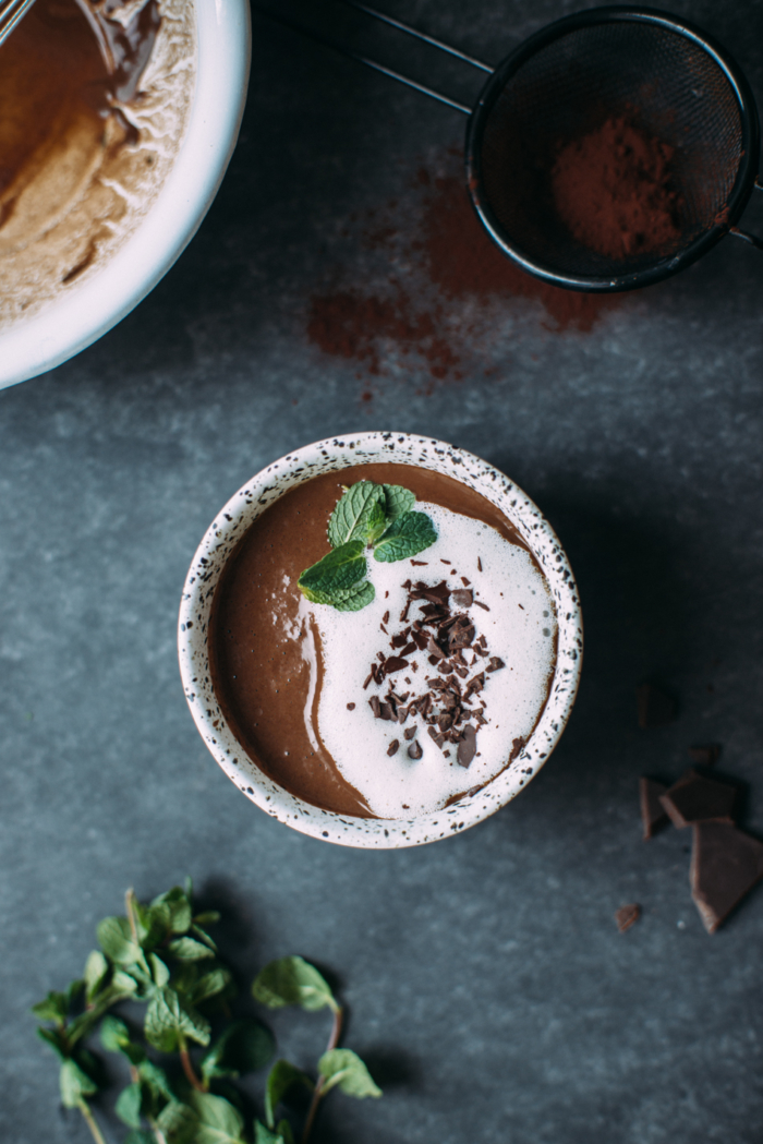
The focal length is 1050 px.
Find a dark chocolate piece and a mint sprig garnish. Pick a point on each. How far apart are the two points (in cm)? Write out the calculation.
Dark chocolate piece: at (699, 801), depth: about 29.1 cm
Mint sprig garnish: at (361, 532), depth: about 25.6 cm
Offset in the image plane: about 11.9 cm
Depth offset = 29.1 - 25.6 = 3.5 cm
Straight-line distance = sqrt(offset in the image plane^2 + depth offset^2) = sqrt(11.9^2 + 3.5^2) = 12.4 cm
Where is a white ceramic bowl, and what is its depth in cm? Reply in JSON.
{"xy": [222, 553], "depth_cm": 25.8}
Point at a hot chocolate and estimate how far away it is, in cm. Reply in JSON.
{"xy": [387, 655], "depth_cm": 25.9}
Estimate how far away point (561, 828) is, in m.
0.30
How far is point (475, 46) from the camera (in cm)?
29.1
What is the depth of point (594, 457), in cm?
29.5
